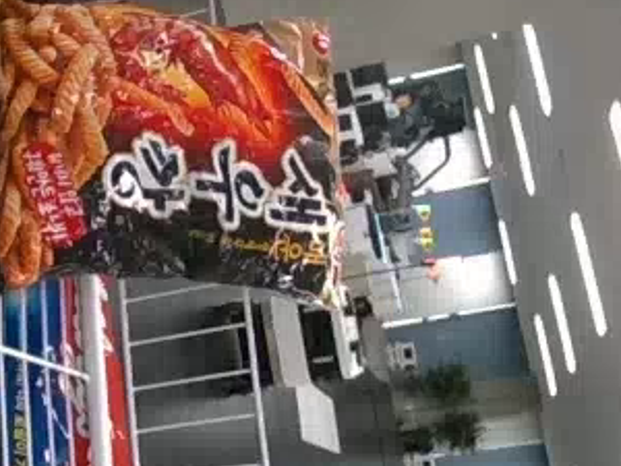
| the spot at pixel (241, 73) camera range | 44.2cm |
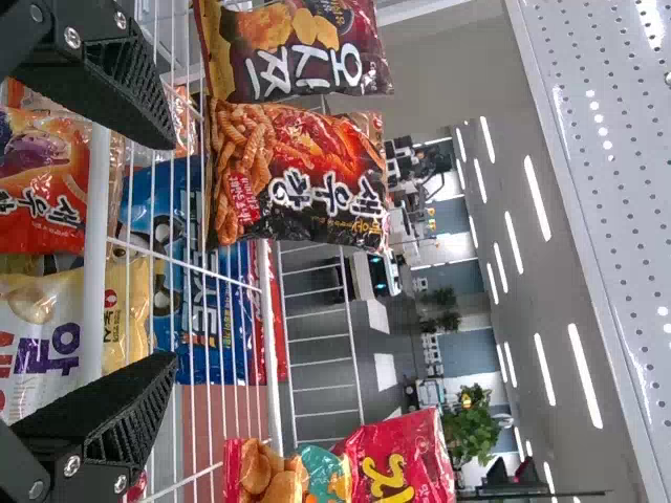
| the spot at pixel (6, 332) camera range | 34.2cm |
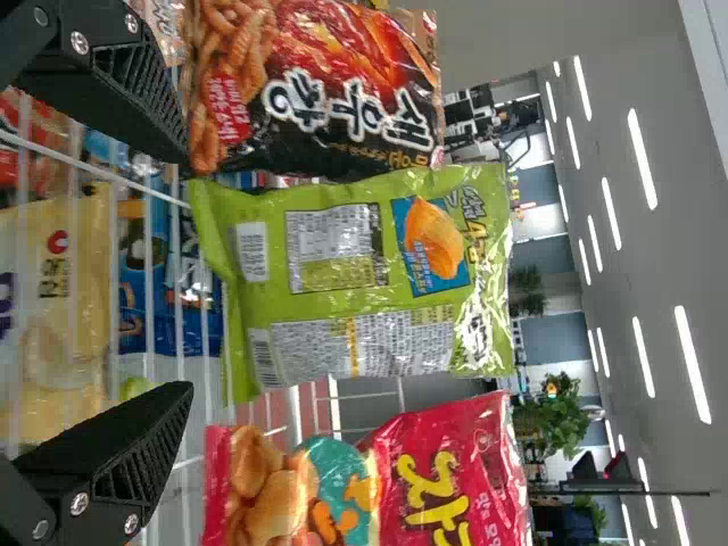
| the spot at pixel (98, 370) camera range | 30.8cm |
